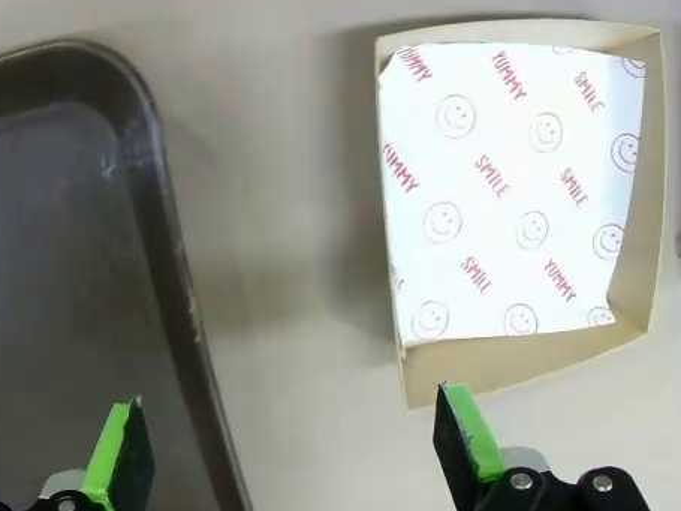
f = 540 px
**camera to the spot at pixel <199, 297> distance pls
In cm, please. Return JSON.**
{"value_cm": 21.2}

**Is the spot at pixel <475, 337> less than 18 centimeters away from where the picture was taken? Return JSON.**
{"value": false}

**Can you tell if the spot at pixel <386, 209> is more than 46 centimeters away from the camera? Return JSON.**
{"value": false}

**Work out how far the spot at pixel <659, 39> is from the camera's viewpoint. In cm, please. Return JSON.**
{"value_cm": 19.2}

